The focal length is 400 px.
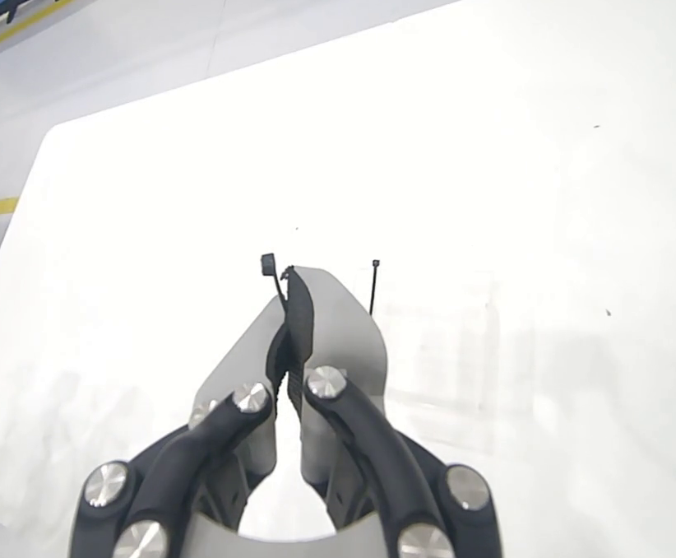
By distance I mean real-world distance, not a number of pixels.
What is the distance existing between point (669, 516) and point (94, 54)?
2626 millimetres

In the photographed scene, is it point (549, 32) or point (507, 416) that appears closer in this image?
point (507, 416)

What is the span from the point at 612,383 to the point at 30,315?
638mm

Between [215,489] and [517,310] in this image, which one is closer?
[215,489]

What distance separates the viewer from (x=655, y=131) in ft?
0.920

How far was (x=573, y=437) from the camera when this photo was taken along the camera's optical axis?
23.9 cm

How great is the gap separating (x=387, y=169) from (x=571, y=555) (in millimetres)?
299

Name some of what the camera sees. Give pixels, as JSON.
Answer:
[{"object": "zip tie", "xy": [273, 279]}]

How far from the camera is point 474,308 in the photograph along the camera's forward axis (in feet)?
0.932

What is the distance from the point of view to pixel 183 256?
40.0cm

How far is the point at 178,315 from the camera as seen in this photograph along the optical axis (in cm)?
37.7

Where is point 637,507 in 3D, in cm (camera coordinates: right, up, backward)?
(16.7, -12.9, -21.9)

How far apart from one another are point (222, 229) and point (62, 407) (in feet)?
0.945

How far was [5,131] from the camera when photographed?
206.3 centimetres

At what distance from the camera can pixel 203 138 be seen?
0.447 meters

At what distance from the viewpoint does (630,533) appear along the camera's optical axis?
21.6cm

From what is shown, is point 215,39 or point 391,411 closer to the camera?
point 391,411

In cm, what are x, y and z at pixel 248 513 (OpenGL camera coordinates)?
(-7.1, -19.1, -28.3)
